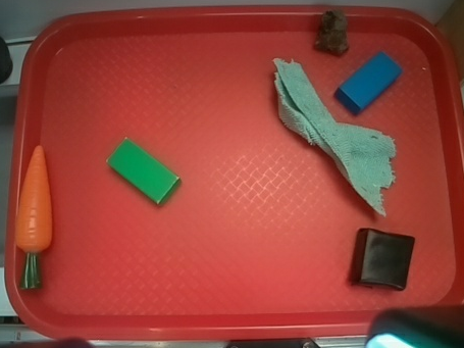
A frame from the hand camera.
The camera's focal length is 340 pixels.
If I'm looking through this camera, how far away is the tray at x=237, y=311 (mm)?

288 millimeters

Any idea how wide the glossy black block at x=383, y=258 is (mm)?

46 millimeters

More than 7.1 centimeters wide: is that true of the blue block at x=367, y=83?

No

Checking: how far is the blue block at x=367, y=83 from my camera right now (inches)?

12.0 inches

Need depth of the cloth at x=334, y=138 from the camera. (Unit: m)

0.295 meters

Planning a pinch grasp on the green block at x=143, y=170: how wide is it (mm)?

30 millimeters

